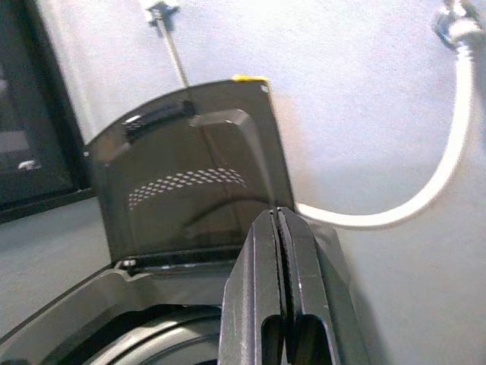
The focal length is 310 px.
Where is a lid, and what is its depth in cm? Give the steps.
Location: (187, 167)
Edges: (171, 94), (207, 252)
Apparent span = √((207 − 171)² + (252 − 94)²) = 162 px
Real span ≈ 27.9 cm
Distance = focal length × real span / apparent span = 310 × 27.9 / 162 = 53.4 cm
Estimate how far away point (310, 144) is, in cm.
58.6
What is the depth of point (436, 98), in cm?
47.2
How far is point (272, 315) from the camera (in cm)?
6.7
